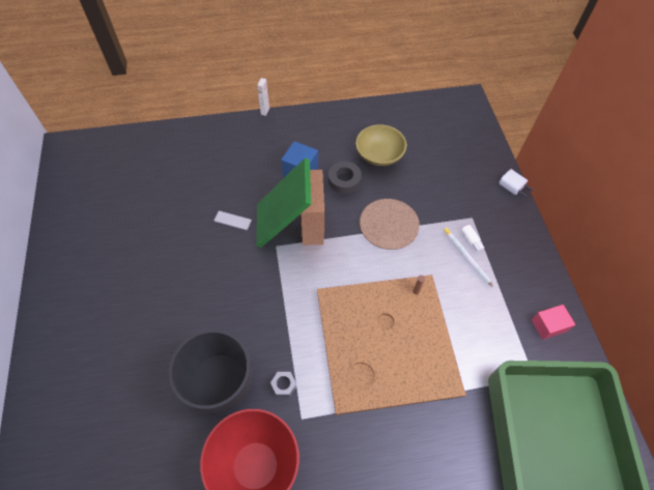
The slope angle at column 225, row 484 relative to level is 60 degrees.
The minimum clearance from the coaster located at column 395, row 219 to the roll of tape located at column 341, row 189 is 4.1 centimetres.
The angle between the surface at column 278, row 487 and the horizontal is 63 degrees.
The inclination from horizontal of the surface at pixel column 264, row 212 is 55 degrees.
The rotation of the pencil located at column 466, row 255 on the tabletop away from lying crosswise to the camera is 60 degrees.
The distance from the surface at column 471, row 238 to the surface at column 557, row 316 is 18.3 centimetres.
